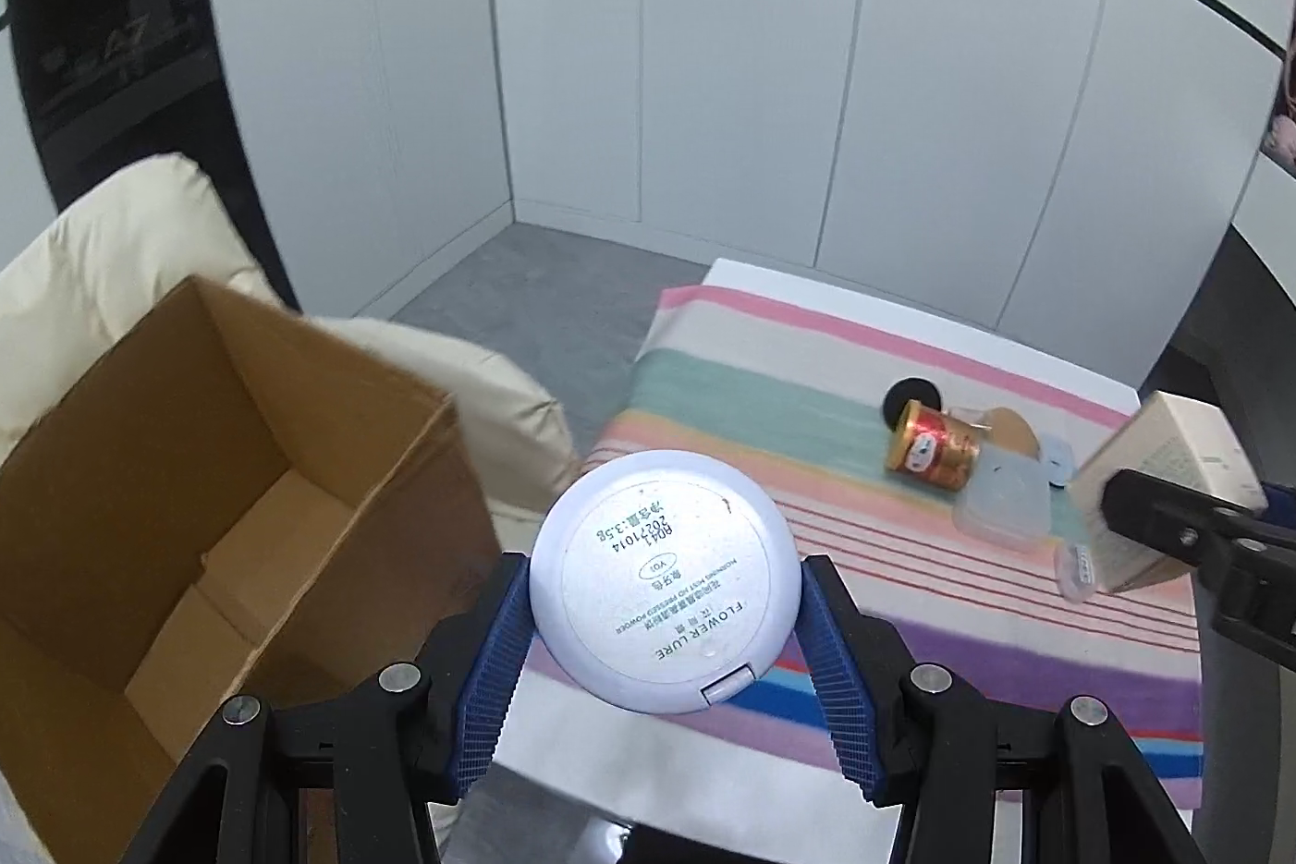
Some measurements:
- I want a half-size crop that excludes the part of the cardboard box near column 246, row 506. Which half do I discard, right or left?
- left
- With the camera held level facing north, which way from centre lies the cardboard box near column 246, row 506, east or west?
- west
